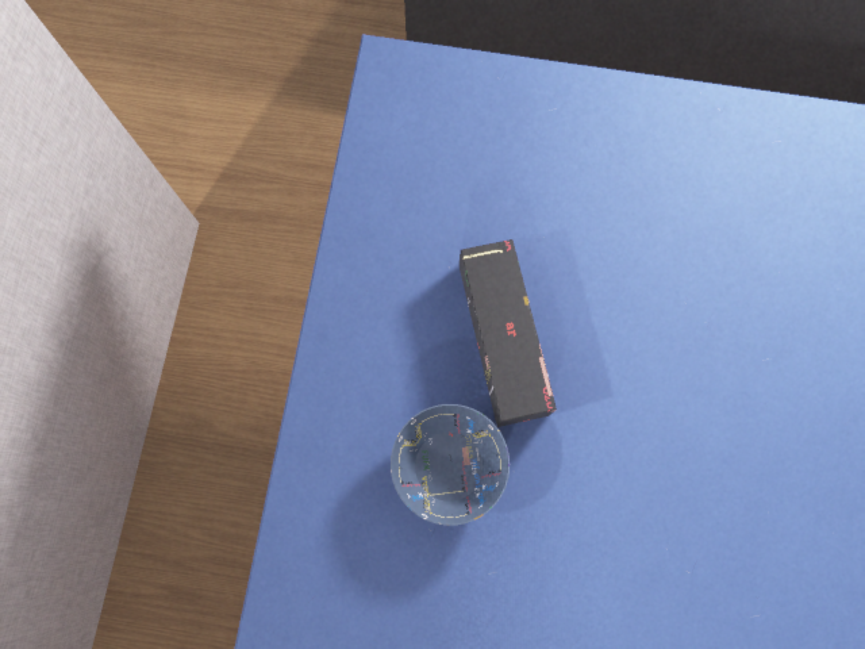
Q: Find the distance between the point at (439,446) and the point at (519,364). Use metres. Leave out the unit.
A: 0.092
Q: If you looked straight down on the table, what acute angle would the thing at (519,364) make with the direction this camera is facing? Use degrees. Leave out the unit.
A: 13
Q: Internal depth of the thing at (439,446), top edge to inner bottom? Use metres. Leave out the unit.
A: 0.033
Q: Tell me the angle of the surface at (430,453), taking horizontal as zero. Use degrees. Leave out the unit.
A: 0
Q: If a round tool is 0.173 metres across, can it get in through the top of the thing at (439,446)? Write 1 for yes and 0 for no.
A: 0
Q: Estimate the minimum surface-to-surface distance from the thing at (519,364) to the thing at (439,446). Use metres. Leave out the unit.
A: 0.005
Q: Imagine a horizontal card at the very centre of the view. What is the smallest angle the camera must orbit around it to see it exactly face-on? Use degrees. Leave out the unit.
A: 14
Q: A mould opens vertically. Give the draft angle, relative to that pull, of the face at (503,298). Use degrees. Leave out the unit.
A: 90
